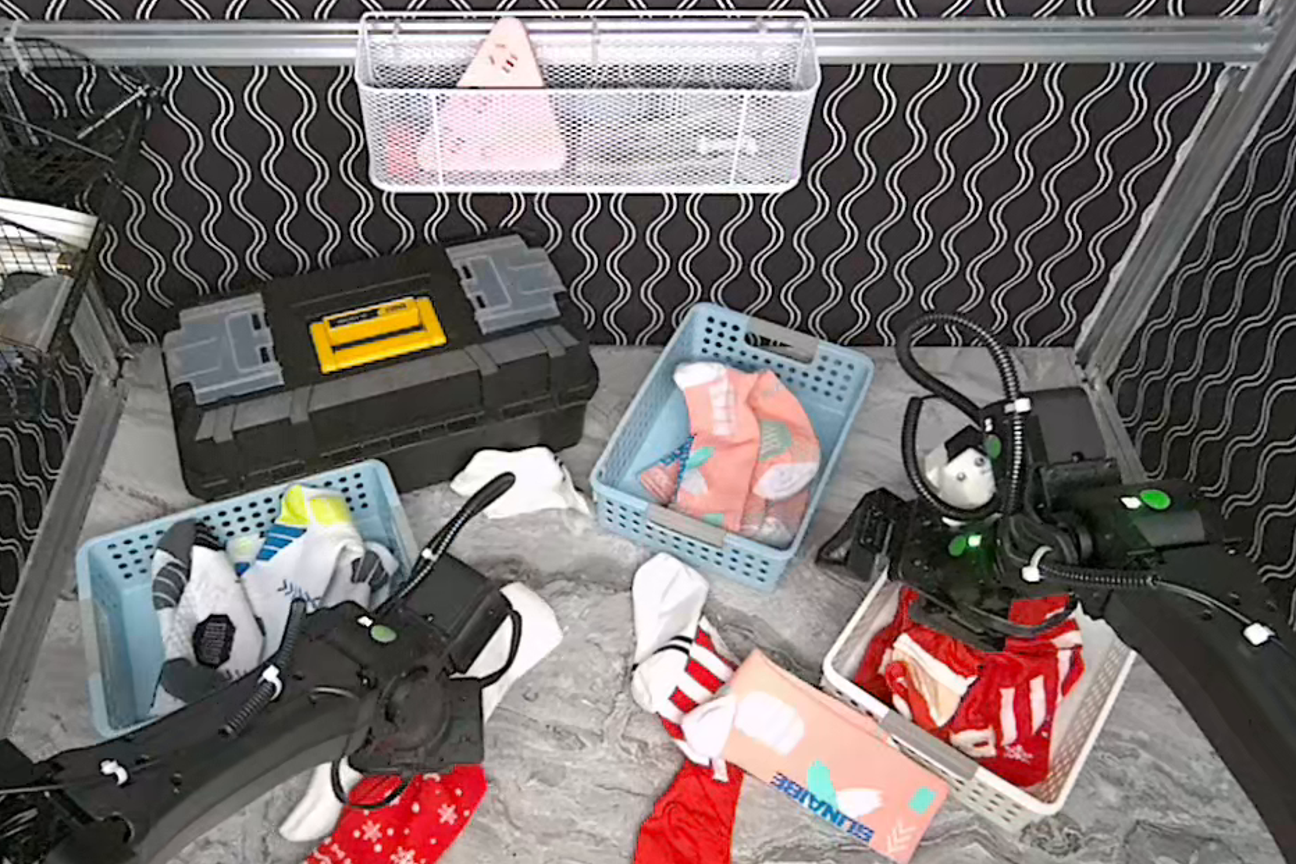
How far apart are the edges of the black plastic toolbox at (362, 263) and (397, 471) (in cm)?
21.1
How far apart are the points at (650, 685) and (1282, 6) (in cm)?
82.1
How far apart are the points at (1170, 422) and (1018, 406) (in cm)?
62.5
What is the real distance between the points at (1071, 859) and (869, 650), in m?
0.230
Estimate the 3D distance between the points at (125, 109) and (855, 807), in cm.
89.2
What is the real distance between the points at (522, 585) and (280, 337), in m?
0.338
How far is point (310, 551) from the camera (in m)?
0.961
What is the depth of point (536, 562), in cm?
104.3
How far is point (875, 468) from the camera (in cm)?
112.6
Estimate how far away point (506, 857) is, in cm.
86.8
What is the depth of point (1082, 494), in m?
0.586
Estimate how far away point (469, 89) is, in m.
0.919
